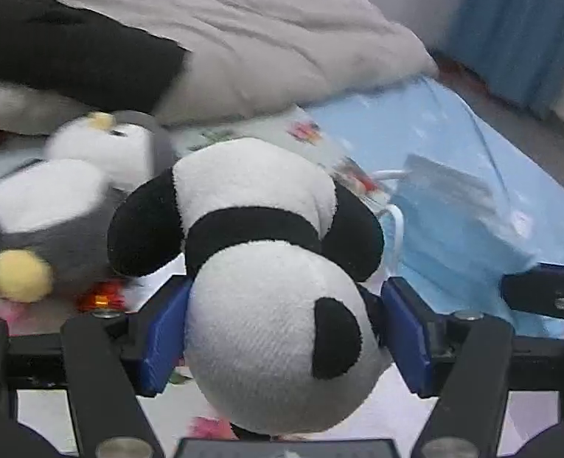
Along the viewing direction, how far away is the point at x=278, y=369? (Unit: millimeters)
123 millimeters

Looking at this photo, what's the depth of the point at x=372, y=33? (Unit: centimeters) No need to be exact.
115 centimeters

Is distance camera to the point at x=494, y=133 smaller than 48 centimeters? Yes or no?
no

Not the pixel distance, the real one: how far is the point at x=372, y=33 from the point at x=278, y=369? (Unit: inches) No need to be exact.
45 inches

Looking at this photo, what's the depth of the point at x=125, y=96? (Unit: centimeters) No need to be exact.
70 centimeters

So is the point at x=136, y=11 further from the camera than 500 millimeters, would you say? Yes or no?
yes

